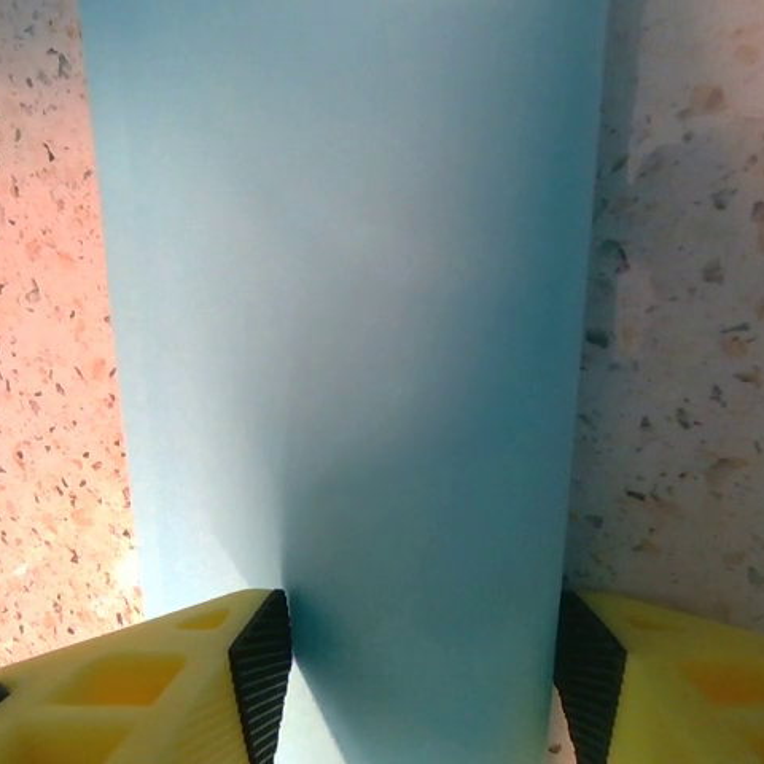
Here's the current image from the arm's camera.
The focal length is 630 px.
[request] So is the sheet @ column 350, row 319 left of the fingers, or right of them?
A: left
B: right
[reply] A
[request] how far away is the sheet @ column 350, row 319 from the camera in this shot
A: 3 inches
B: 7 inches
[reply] A
